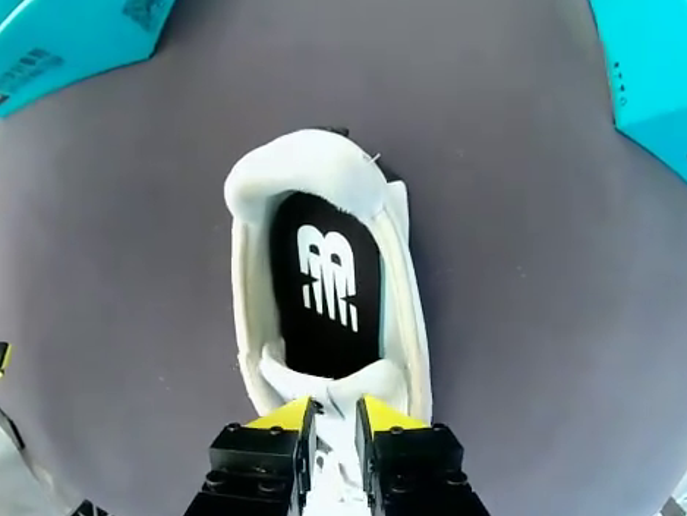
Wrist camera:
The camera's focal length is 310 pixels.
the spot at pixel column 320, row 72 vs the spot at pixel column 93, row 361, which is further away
spot at pixel column 93, row 361
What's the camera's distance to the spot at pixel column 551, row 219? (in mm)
190
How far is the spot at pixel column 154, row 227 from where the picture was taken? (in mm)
207
